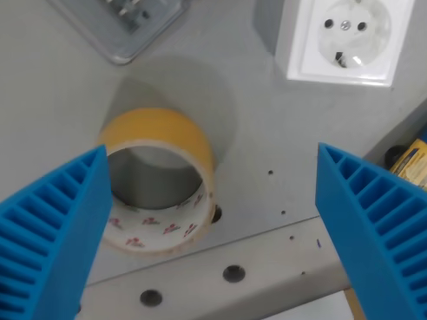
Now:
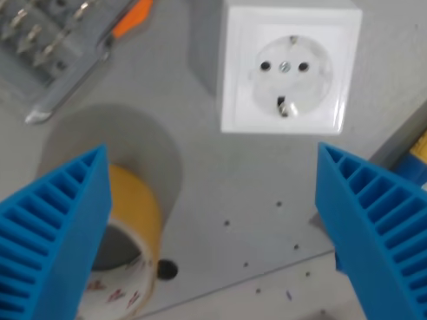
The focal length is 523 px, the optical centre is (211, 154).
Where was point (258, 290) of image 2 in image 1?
[291, 237]
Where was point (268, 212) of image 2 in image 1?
[309, 164]
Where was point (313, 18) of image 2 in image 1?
out of view
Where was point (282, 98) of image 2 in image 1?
[340, 53]
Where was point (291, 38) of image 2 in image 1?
out of view
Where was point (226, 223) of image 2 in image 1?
[270, 172]
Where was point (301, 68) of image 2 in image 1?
[359, 28]
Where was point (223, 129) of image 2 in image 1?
[288, 77]
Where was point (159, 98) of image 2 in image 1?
[224, 52]
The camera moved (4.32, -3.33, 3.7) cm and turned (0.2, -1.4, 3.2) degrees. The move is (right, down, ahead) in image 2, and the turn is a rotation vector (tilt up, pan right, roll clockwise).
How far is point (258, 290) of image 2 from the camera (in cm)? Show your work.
Same point in image 1: (291, 237)
Lens distortion: small
Corrected for the turn = (291, 237) rotated by (-0.2, 1.4, -3.2) degrees = (309, 234)
Shift in y = 234 − 290 = -56 px
Pixels from centre = 234 − 154 = 80 px
Depth = (focal length × move down − pixels from centre × move ahead) / shift = (523 × (-3.33) − 80 × 3.7) / (-56) = (-1741.59 − 296) / (-56) = -2037.59 / (-56) = 36.4 cm
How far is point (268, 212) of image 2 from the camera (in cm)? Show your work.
Same point in image 1: (309, 164)
Lens distortion: small
Corrected for the turn = (309, 164) rotated by (-0.2, 1.4, -3.2) degrees = (323, 160)
Shift in x = 323 − 268 = 55 px
Pixels from centre = 323 − 211 = 112 px
Depth = (focal length × move right − pixels from centre × move ahead) / shift = (523 × 4.32 − 112 × 3.7) / 55 = (2259.36 − 414.4) / 55 = 1844.96 / 55 = 33.5 cm
